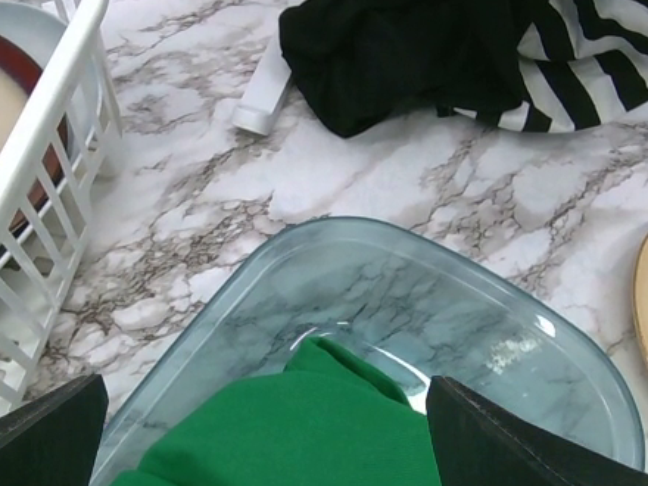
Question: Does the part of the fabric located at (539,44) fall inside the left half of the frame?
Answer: no

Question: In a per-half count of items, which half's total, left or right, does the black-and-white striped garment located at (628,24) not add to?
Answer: left

